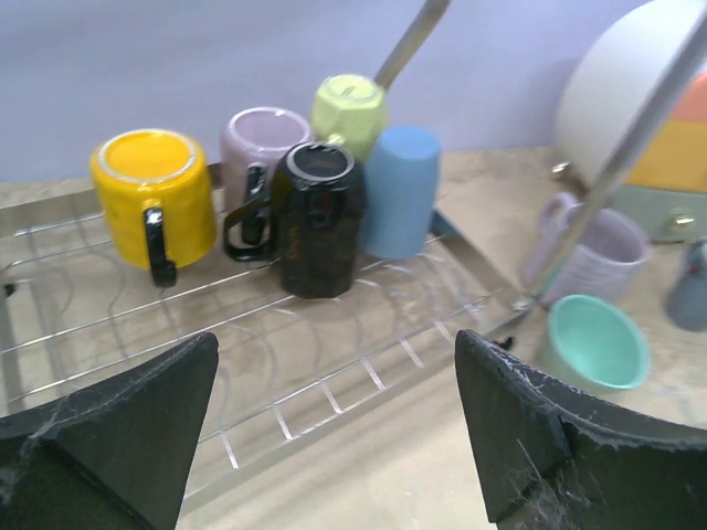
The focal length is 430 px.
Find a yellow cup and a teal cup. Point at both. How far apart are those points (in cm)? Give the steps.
Yellow cup: at (150, 173), depth ≈ 31.2 cm
Teal cup: at (594, 348), depth ≈ 41.0 cm
Offset in the image plane ≈ 40.6 cm
Depth offset = 41.0 − 31.2 = 9.8 cm
Straight-line distance = √(offset in the image plane² + depth offset²) = √(40.6² + 9.8²) = 41.8 cm
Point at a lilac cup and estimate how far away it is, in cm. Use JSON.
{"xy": [622, 245], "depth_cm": 45.3}
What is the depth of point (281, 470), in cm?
31.5
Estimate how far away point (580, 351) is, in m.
0.417
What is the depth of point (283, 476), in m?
0.312
